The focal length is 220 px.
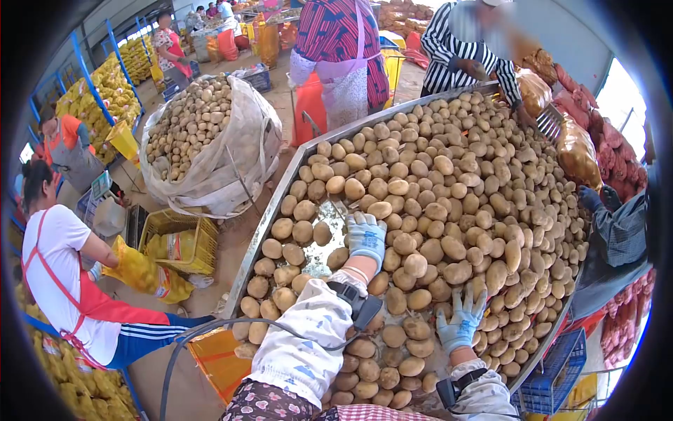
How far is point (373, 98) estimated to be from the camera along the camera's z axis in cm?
79.2

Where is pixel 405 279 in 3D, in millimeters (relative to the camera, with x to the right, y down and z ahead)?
(162, 141, 447)

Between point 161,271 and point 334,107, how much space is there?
49.49 inches

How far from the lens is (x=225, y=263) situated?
126.7 centimetres

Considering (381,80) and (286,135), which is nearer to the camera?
(381,80)

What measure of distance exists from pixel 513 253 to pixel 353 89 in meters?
0.79

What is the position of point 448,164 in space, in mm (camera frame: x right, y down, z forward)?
(332, -149, 547)

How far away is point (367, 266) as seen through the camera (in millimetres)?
421

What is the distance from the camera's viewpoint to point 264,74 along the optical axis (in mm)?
1926

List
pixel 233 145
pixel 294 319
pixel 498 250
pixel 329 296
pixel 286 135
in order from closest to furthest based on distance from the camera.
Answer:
pixel 294 319 < pixel 329 296 < pixel 498 250 < pixel 233 145 < pixel 286 135

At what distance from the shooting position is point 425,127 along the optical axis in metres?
0.67

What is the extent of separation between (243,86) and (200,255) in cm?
104.6

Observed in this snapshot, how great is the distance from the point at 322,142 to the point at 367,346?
21.75 inches

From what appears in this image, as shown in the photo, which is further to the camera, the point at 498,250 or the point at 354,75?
the point at 354,75

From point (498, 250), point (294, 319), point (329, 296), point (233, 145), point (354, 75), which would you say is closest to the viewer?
point (294, 319)

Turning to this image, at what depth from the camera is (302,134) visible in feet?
4.35

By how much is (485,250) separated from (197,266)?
1.33 meters

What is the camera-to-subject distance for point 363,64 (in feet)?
2.19

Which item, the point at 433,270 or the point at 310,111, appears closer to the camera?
the point at 433,270

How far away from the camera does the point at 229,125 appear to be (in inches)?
36.61

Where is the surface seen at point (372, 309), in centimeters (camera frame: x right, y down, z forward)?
(7.1, 16.6, 35.5)

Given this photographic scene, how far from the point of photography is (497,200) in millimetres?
500

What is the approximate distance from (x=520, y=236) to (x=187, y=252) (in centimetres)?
153.0
